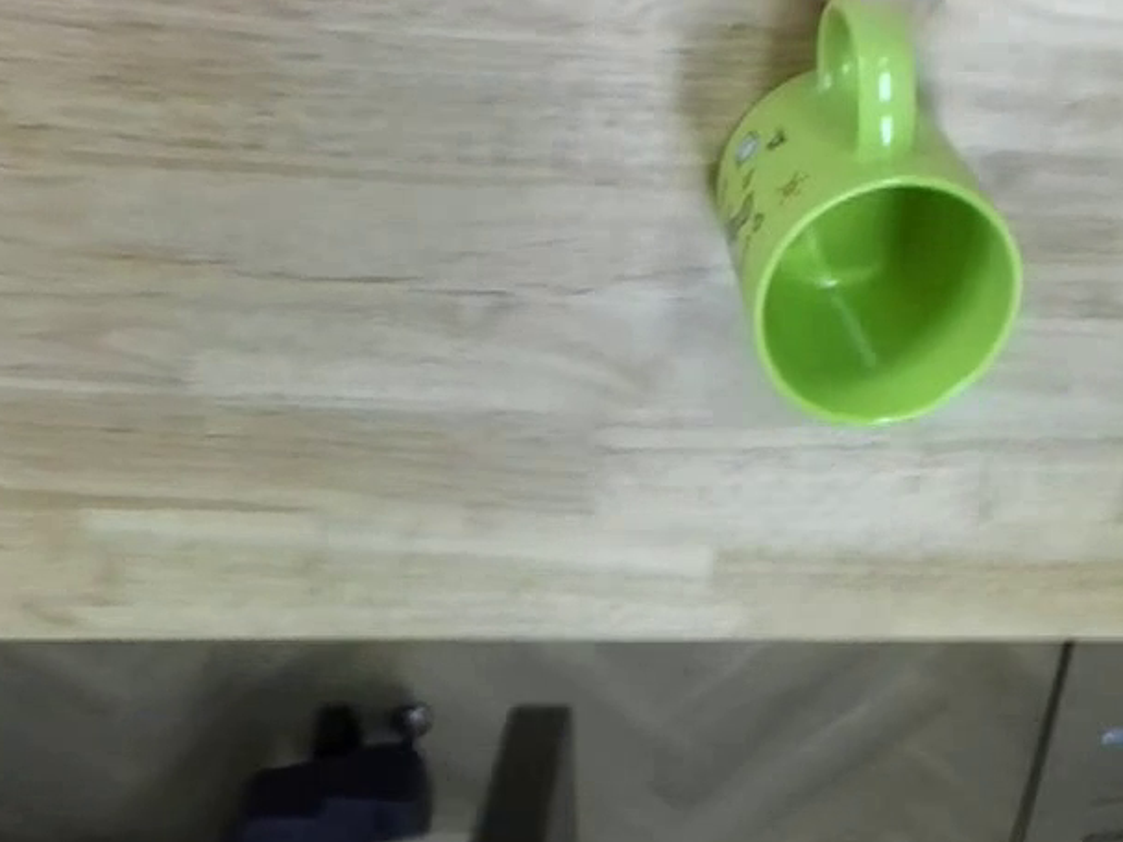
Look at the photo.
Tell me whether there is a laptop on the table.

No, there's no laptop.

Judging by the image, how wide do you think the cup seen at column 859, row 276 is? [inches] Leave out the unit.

3

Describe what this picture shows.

A bright green mug with small printed designs sits near the upper right of a pale wooden tabletop, with a dim, blurry floor and some dark objects beyond the table's edge.

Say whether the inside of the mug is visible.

Yes, the mug's opening faces the camera enough to see inside it.

